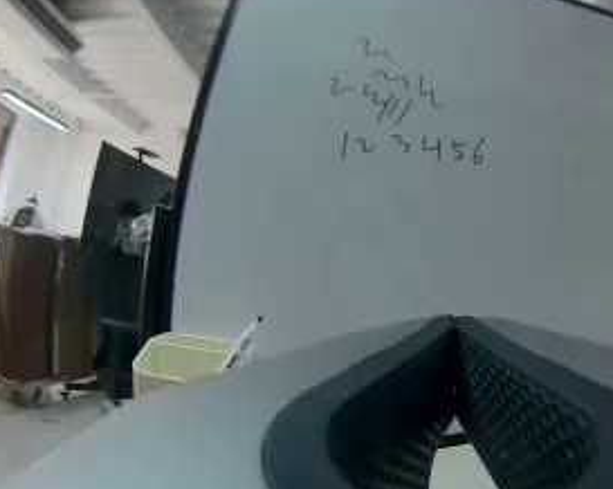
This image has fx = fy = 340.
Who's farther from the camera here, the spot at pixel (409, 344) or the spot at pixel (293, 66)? The spot at pixel (293, 66)
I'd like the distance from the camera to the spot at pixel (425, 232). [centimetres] About 48.9 cm
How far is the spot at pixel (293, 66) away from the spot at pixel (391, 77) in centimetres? About 16.6 cm
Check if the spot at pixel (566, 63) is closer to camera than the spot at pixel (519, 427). Nope
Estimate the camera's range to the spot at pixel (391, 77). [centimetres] About 50.9 cm
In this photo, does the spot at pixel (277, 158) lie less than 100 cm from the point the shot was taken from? Yep
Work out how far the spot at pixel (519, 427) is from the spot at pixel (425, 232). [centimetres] About 43.8 cm
